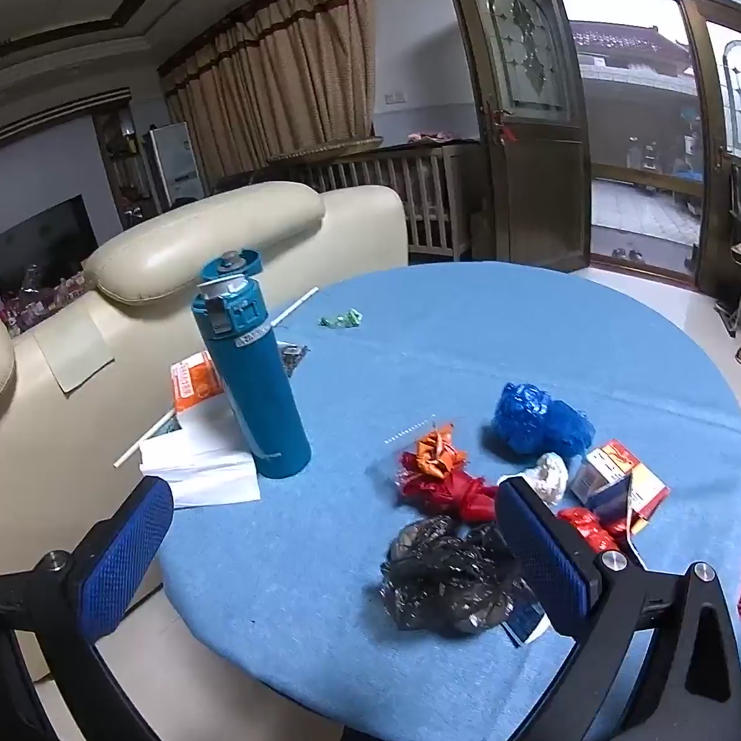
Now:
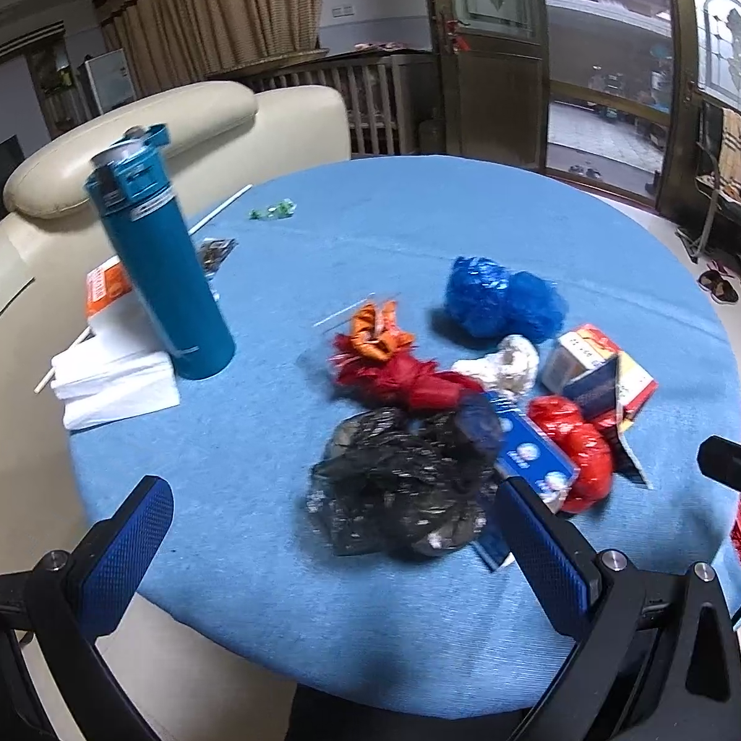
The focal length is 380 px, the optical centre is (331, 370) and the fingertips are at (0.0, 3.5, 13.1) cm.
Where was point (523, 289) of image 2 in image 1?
[559, 414]
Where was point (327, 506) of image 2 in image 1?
[393, 593]
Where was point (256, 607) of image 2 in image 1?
[325, 671]
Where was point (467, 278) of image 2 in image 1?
[513, 404]
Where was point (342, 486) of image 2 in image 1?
[406, 578]
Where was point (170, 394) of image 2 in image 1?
[252, 490]
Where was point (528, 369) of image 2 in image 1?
[559, 484]
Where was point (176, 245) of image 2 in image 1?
[269, 368]
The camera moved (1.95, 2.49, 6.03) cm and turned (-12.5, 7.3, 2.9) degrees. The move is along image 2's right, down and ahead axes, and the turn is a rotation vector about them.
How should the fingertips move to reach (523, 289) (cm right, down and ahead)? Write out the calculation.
Same point in image 1: (559, 414)
Lens distortion: too large to triangulate
Depth: about 26.9 cm
Right of the camera: about 15.2 cm
Down from the camera: about -6.4 cm
From the fingertips = (right, down, depth) - fingertips = (15.2, -6.4, 26.9) - (0.0, 3.5, 13.1) = (15.2, -9.9, 13.8) cm
If I closed now, would that point be between the fingertips? no
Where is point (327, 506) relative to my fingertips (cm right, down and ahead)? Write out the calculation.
Same point in image 1: (393, 593)
Lens distortion: too large to triangulate
Depth: about 18.5 cm
Right of the camera: about -0.2 cm
Down from the camera: about 6.9 cm
From the fingertips = (right, down, depth) - fingertips = (-0.2, 6.9, 18.5) - (0.0, 3.5, 13.1) = (-0.2, 3.4, 5.4) cm
If I closed now, would that point be between the fingertips? no
